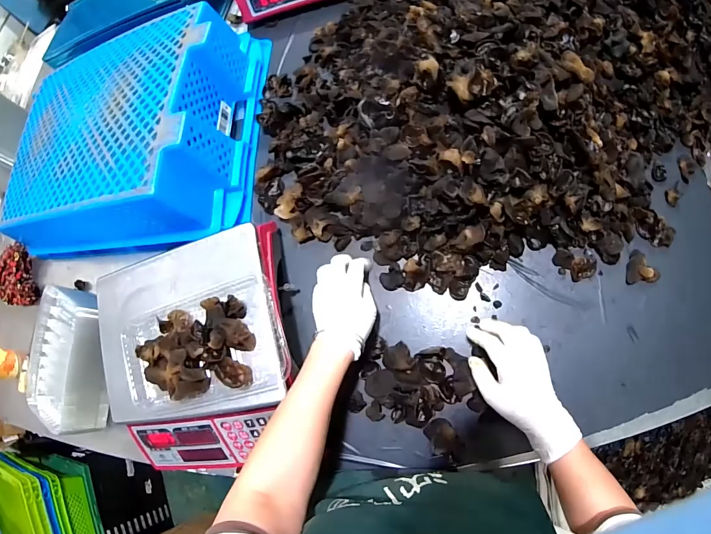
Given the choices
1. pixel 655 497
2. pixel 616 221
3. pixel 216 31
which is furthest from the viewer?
pixel 655 497

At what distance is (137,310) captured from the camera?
49.0cm

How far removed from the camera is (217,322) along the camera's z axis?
433 millimetres

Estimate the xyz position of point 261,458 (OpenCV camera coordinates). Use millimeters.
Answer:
(-96, 192, 359)

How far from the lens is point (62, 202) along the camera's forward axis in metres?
0.507

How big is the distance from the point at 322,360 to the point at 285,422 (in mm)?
82

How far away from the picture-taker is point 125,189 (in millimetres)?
476

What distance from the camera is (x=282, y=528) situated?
30.4 centimetres

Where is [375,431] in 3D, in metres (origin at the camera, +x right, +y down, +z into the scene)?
(0.023, 0.215, 0.490)

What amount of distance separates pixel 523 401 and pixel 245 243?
1.210ft

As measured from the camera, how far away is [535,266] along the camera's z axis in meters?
0.485

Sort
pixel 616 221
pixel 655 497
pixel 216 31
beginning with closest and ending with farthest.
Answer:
pixel 616 221 → pixel 216 31 → pixel 655 497

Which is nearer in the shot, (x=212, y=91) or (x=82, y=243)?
(x=212, y=91)

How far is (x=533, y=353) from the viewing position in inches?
16.28

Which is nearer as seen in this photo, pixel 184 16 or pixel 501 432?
pixel 501 432

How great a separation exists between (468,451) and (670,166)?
1.677ft

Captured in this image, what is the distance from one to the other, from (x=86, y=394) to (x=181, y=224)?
1.087 feet

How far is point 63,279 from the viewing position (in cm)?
68.0

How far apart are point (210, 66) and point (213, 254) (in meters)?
0.309

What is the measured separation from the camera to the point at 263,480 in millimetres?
343

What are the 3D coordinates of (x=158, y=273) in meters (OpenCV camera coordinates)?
(-0.268, 0.011, 0.496)

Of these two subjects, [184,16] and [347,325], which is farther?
[184,16]

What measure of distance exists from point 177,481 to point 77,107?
4.935 ft
